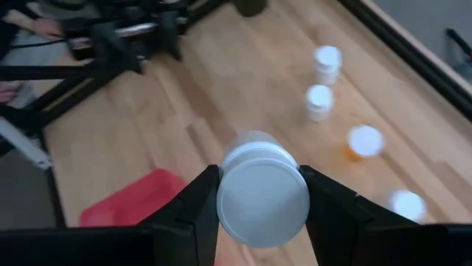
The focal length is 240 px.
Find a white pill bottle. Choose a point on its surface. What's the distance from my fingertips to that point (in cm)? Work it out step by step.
Where the fingertips would meet: pixel (263, 174), depth ~ 10.9 cm
White pill bottle: pixel (259, 193), depth ~ 8.8 cm
Forward = object depth - fingertip depth = 8.8 - 10.9 = -2.1 cm
Right of the fingertips ~ -0.3 cm
Down from the fingertips ~ 0.4 cm
Total distance = sqrt(forward**2 + right**2 + down**2) = sqrt((-2.1)**2 + (-0.3)**2 + 0.4**2) = 2.2 cm
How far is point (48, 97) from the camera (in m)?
0.590
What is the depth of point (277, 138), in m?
0.439
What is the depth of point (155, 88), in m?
0.541
